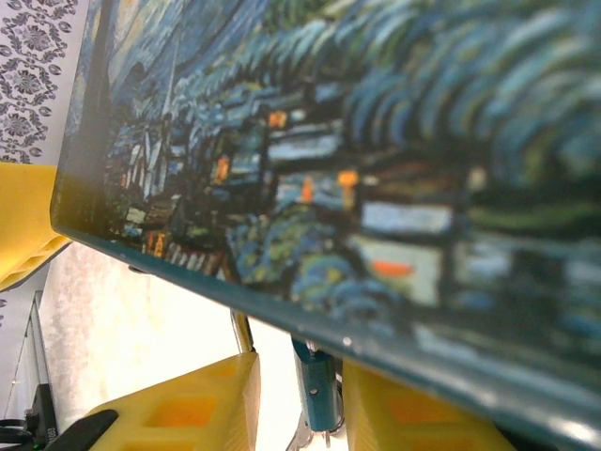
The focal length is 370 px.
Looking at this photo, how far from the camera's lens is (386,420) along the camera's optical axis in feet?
0.198

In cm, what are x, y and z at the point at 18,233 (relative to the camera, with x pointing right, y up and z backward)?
(-10.8, -0.2, -13.9)

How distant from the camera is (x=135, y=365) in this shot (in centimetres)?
24.3

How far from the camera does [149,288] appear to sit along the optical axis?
9.62 inches

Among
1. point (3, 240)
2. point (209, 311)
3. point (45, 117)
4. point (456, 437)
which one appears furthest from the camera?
point (45, 117)

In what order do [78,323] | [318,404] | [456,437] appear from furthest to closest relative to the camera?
[78,323] > [318,404] > [456,437]

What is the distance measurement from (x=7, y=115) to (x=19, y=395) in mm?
395

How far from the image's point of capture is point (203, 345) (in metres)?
0.184

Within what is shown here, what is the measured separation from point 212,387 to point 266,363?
0.078 metres

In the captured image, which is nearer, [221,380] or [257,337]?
[221,380]

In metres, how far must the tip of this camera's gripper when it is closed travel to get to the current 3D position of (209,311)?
0.101

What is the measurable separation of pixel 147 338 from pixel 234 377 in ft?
0.602

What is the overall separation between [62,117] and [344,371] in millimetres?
595

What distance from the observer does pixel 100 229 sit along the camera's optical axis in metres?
0.096

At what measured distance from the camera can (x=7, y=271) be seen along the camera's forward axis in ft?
0.460

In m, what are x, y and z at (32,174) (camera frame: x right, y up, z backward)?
(-0.102, 0.021, -0.139)

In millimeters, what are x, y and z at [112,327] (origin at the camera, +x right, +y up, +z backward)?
(-149, -77, -289)

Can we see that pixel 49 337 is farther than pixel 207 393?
Yes

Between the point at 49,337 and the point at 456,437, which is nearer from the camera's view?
the point at 456,437

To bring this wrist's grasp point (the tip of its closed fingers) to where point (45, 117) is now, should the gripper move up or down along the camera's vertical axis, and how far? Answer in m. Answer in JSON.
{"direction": "up", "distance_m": 0.193}

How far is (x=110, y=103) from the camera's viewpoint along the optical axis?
0.322ft

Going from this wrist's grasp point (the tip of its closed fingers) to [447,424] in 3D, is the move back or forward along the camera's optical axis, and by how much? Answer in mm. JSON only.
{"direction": "back", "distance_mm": 34}

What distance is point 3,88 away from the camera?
0.482m

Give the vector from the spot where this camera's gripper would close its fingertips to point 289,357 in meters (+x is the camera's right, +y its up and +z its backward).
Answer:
(-0.005, -0.012, -0.044)

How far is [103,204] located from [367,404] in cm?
8.0

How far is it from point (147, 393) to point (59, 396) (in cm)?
39.8

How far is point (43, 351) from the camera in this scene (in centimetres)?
46.1
